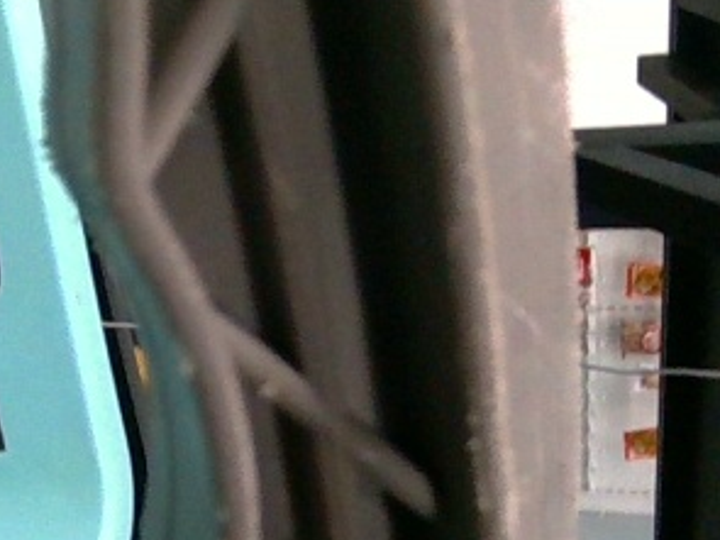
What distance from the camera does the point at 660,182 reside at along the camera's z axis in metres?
0.554

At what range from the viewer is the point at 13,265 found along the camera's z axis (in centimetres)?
23.2

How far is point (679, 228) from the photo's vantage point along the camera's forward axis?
21.48 inches

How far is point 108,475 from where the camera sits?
0.816 ft

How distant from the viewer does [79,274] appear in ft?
0.777

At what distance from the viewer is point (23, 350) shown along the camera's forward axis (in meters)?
0.240

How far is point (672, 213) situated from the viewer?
550 mm

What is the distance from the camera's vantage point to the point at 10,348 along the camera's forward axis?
24.1 centimetres

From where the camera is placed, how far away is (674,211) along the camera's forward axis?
0.547m
